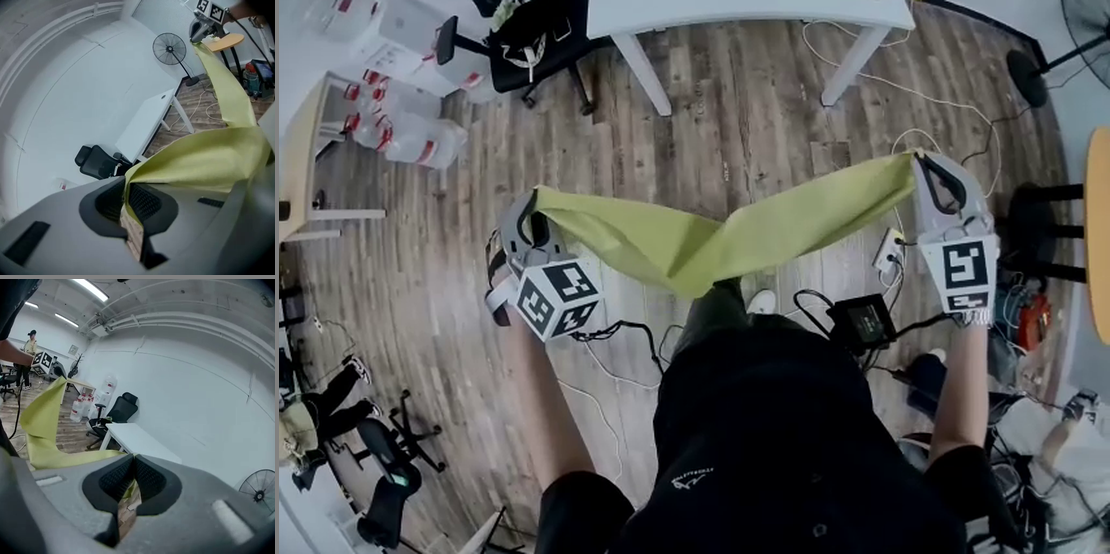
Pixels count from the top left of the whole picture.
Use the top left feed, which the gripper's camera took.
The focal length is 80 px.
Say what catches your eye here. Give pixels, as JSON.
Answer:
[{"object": "cloth", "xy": [204, 161]}]

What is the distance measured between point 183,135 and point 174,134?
0.172m

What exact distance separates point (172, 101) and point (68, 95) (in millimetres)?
1557

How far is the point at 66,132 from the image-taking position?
1.029 meters

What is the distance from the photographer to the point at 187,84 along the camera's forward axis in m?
1.924

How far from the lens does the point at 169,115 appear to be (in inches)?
72.83

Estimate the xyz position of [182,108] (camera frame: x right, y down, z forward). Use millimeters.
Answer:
(573, -362, 948)

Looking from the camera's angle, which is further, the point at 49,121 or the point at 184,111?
the point at 184,111

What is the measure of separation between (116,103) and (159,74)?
145.1 centimetres

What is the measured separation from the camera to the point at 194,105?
1.448m

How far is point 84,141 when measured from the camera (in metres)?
1.196

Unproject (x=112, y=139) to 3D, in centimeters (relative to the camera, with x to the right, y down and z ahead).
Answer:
(-45.9, 3.6, 144.2)

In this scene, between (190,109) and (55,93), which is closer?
(55,93)

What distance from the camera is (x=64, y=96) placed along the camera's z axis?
0.918 meters

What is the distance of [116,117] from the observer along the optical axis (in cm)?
142.0

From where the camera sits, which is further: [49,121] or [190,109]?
[190,109]

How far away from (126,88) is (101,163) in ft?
4.864

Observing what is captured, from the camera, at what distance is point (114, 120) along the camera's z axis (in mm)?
1409
